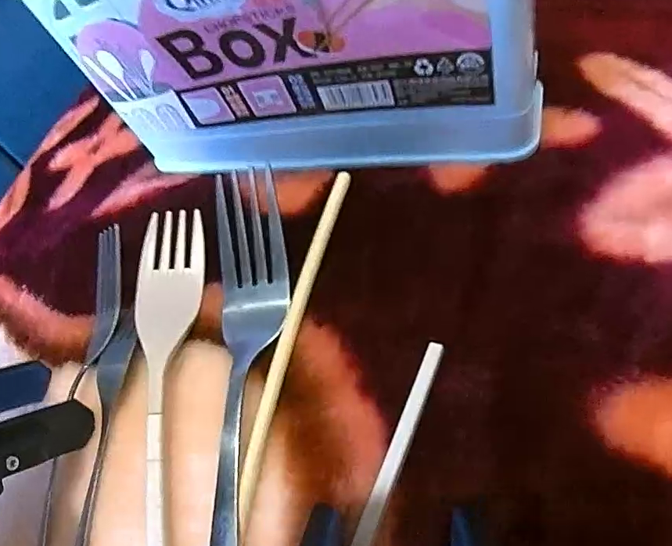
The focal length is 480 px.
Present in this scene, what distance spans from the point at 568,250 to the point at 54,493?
203 millimetres

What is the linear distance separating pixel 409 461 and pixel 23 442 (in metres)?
0.13

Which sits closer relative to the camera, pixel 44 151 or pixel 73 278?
pixel 73 278

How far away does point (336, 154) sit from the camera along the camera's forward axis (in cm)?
19.3

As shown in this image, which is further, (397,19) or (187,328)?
(187,328)

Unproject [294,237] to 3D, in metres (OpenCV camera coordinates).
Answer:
(-0.015, -0.013, 0.172)

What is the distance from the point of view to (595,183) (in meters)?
0.15

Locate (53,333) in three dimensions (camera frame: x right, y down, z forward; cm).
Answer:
(-13.0, 1.9, 19.3)

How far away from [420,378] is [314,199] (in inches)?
3.36

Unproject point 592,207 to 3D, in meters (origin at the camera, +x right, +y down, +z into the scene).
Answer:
(0.086, -0.027, 0.148)

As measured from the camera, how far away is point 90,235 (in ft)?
0.74

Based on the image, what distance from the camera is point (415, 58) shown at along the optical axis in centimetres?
14.6

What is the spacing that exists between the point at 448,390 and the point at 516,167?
0.09m

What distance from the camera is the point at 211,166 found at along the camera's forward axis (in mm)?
221

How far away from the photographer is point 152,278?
17.2cm

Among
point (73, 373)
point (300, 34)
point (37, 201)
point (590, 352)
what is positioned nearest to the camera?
point (590, 352)

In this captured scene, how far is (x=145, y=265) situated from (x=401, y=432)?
0.378ft

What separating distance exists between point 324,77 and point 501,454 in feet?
0.44

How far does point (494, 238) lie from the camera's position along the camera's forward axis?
5.88 inches

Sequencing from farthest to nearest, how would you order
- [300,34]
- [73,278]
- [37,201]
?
[37,201]
[73,278]
[300,34]

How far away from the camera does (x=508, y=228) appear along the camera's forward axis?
15.1cm

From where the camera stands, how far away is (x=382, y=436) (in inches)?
4.84
